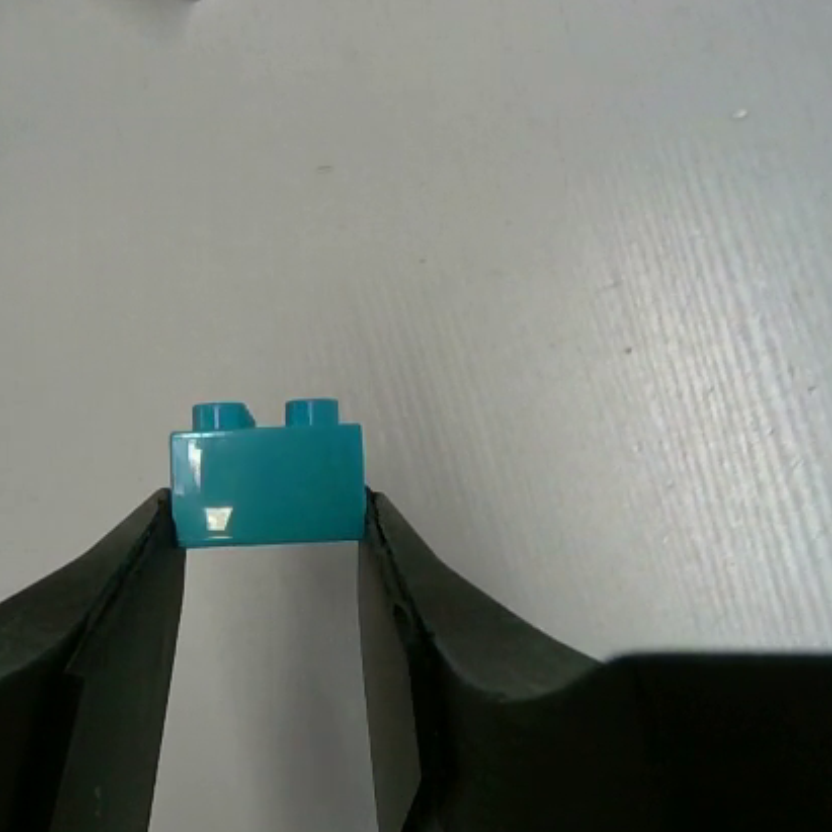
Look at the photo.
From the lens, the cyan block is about 13 centimeters away.
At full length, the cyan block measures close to 3 centimeters.
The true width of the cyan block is 2 centimeters.
